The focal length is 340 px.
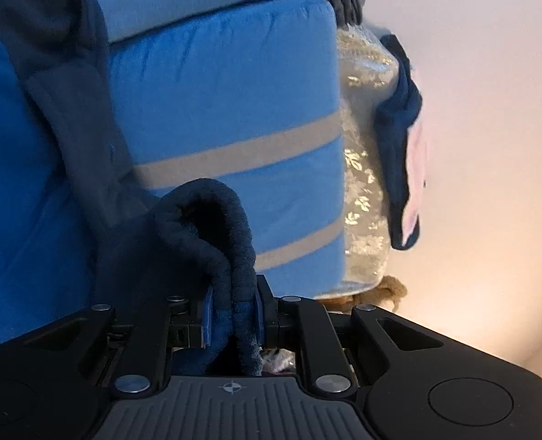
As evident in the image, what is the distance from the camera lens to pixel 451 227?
94.9 cm

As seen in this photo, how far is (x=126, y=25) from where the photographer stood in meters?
0.327

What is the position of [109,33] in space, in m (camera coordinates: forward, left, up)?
(0.328, 0.188, 0.223)

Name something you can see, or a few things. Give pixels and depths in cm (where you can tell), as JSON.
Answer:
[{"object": "striped pillows", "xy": [215, 89], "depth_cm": 40.8}, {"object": "fleece", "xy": [206, 226]}]

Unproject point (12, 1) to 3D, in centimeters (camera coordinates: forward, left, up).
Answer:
(19.0, 22.6, 19.7)

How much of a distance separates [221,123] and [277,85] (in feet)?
0.300

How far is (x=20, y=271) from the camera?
0.794 feet

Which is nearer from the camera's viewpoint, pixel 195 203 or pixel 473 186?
pixel 195 203

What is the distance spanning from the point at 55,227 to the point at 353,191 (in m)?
0.576

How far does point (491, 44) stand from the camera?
614mm

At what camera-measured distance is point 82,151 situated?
27.0 cm

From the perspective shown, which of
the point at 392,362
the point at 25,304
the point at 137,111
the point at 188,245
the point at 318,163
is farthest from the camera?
the point at 318,163

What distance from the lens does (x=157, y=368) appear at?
63mm

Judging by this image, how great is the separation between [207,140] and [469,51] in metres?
0.661

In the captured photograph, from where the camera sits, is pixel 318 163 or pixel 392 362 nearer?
pixel 392 362

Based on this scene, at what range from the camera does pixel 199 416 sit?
0.053 meters

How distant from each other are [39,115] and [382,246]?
77.3cm

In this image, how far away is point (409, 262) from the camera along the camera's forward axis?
1034 millimetres
